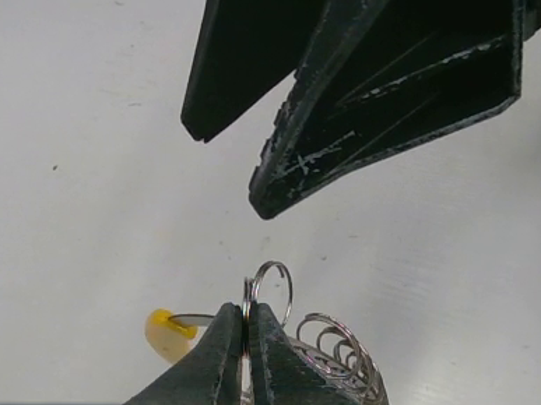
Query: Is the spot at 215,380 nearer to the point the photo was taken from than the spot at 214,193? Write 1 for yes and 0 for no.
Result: 1
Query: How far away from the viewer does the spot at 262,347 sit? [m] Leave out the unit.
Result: 0.107
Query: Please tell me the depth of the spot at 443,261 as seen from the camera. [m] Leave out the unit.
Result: 0.423
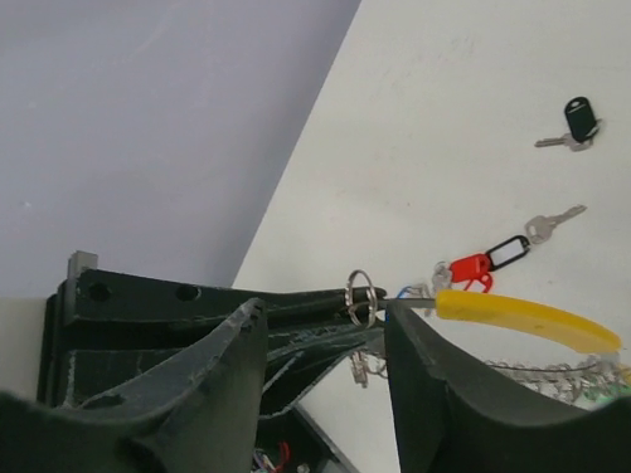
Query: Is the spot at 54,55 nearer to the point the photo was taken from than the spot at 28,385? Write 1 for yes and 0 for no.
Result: 0
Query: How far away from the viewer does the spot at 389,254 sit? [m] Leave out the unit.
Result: 0.555
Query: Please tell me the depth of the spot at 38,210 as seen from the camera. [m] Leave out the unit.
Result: 0.686
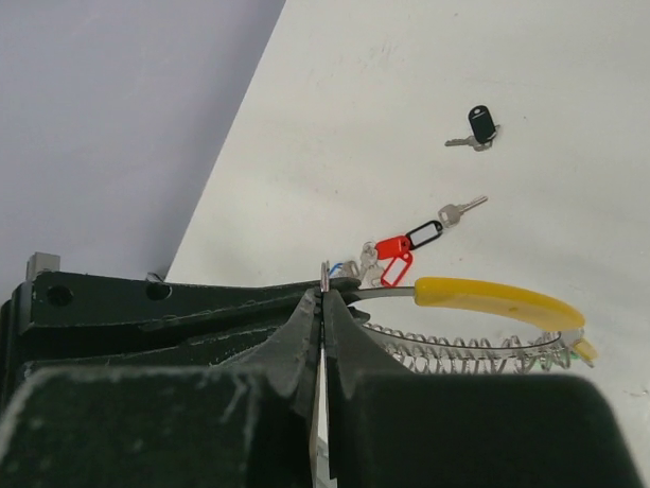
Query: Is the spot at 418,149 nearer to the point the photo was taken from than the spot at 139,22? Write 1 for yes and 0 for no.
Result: 1
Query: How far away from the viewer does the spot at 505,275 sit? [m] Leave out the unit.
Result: 0.392
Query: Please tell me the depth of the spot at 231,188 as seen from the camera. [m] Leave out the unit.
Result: 0.689
